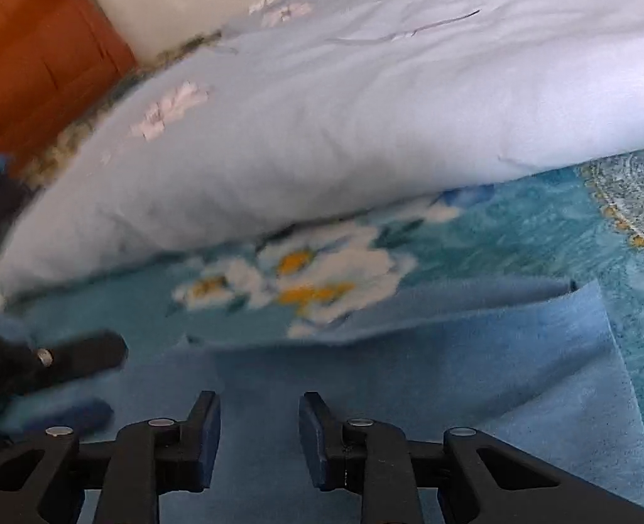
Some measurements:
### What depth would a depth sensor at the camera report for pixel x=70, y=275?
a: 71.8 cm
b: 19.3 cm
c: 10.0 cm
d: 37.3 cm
d

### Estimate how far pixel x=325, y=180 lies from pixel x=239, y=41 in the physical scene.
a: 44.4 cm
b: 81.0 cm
a

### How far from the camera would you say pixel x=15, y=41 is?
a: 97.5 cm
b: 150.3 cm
a

